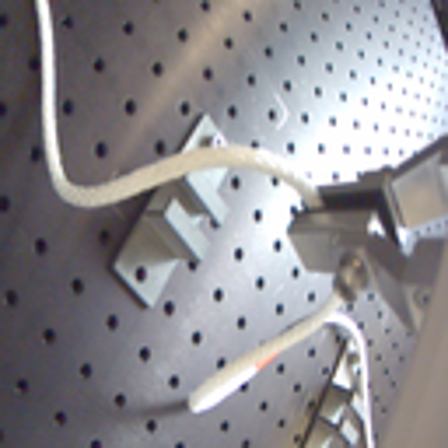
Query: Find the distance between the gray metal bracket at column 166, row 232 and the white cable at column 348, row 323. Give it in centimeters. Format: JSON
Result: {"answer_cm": 18}
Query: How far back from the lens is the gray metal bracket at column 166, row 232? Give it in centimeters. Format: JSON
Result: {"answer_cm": 19}
